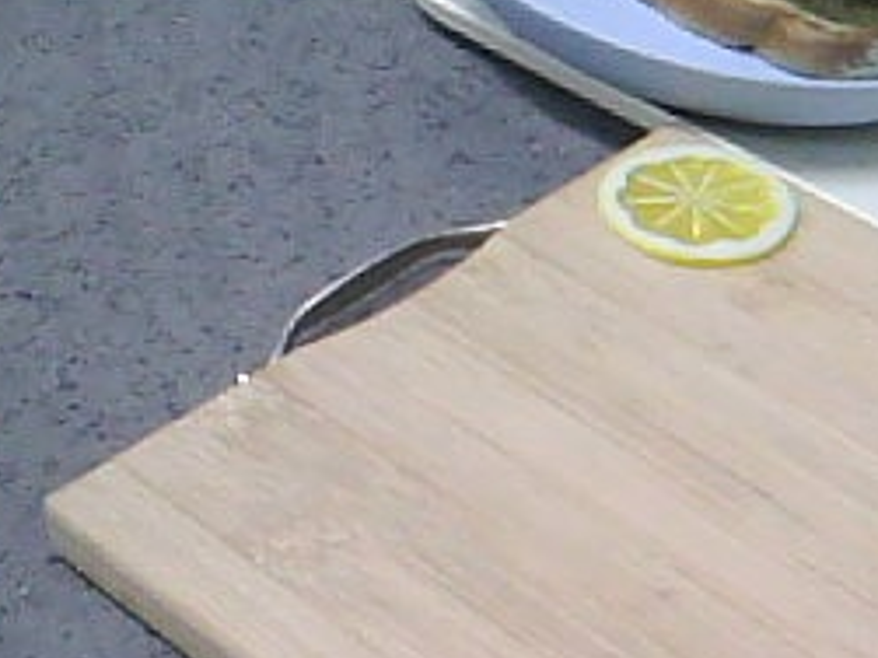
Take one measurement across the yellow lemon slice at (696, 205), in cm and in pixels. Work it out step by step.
Real size ≈ 5.8 cm
Edges: (601, 180), (790, 231)
Size in pixels = √((790 − 601)² + (231 − 180)²) = 196 px
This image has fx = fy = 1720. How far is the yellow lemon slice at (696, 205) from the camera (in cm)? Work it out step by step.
Distance from the camera = focal length × real size / size in pixels = 1720 × 5.8 / 196 = 50.9 cm
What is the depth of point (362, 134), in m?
0.546
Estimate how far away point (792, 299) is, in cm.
48.1
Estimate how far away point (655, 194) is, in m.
0.505
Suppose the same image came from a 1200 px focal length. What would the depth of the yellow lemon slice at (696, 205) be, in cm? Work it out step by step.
Distance from the camera = focal length × real size / size in pixels = 1200 × 5.8 / 196 = 35.5 cm
